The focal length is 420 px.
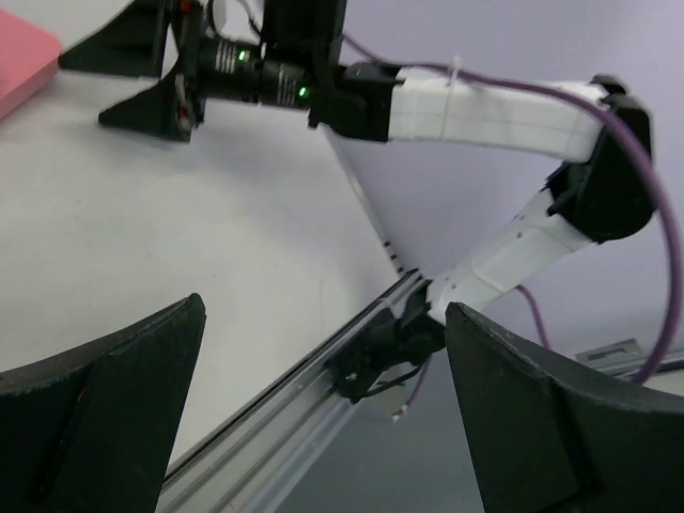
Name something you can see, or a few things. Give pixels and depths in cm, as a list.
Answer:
- aluminium rail (267, 438): 44.3 cm

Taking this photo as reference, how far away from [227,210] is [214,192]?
0.085 ft

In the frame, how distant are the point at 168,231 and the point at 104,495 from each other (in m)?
0.391

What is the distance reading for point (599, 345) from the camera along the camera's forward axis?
74.3 cm

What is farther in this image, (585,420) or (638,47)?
(638,47)

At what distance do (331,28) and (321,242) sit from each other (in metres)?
0.342

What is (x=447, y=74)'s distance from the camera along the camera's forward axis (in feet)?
1.246

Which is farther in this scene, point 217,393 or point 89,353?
point 217,393

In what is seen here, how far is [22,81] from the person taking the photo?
0.351 meters

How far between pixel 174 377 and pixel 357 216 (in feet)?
2.175

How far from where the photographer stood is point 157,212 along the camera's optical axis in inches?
17.53

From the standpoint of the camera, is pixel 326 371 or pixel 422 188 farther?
pixel 422 188

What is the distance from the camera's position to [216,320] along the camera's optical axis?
0.450 metres

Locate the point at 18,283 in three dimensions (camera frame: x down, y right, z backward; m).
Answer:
(0.019, -0.251, -0.323)

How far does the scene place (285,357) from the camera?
0.507m

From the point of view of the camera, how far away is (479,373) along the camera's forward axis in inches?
4.42

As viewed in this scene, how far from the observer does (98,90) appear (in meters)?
0.446

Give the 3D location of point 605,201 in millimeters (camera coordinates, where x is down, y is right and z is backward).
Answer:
(-50, 230, -360)
